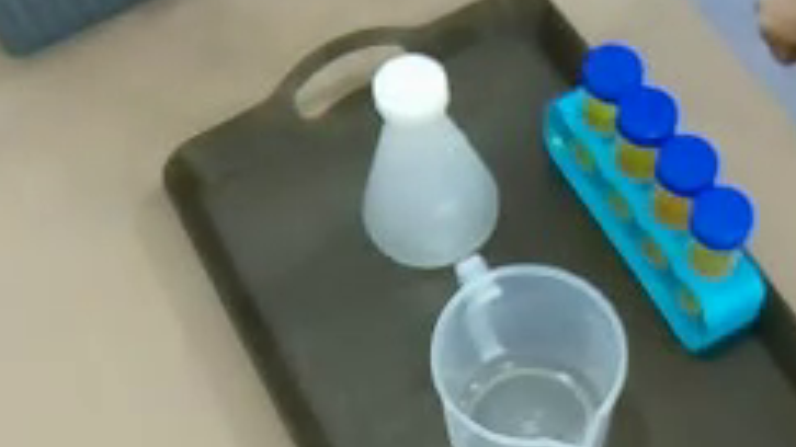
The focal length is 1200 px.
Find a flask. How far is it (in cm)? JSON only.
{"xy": [419, 162], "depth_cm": 66.0}
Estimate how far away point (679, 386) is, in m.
0.680
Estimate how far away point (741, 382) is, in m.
0.676
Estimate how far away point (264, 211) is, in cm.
76.5
